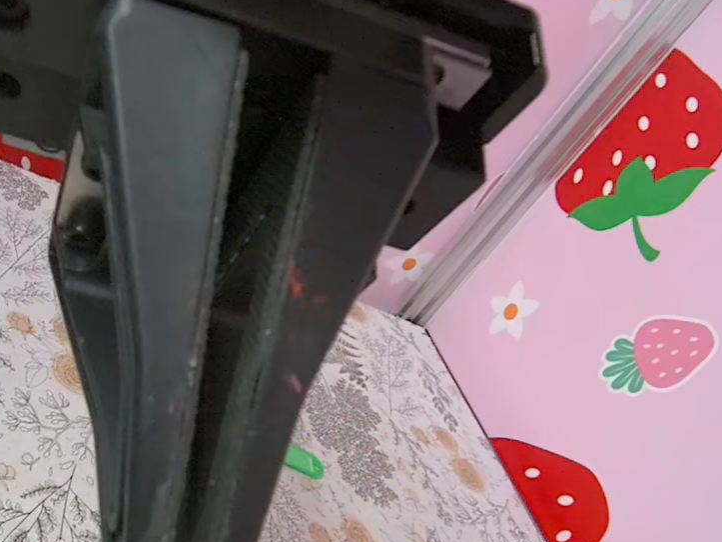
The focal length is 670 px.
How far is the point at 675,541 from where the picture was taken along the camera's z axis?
0.657 meters

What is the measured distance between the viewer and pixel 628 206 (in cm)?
80.3

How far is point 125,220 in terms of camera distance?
0.086 metres

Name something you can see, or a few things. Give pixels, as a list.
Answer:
- green key (302, 463)

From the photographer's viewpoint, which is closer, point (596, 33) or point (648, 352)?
point (648, 352)

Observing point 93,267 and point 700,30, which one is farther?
point 700,30

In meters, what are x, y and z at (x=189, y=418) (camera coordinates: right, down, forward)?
(-0.023, 0.019, 0.087)

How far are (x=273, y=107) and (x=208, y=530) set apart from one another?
2.50 inches

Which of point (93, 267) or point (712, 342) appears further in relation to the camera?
point (712, 342)

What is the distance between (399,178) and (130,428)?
5.3 centimetres

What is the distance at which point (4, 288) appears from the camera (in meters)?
0.458

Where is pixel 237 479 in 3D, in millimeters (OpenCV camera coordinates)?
(-17, 27, 89)

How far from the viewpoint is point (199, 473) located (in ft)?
0.305

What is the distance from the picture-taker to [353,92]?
0.105 metres

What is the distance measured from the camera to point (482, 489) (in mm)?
692

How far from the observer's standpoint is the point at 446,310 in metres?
0.932

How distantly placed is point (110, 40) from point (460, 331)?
834 mm
